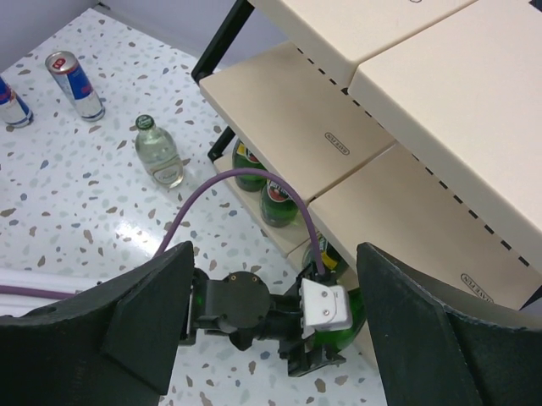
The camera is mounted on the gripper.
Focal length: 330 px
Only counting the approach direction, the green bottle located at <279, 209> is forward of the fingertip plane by 25.3 cm.
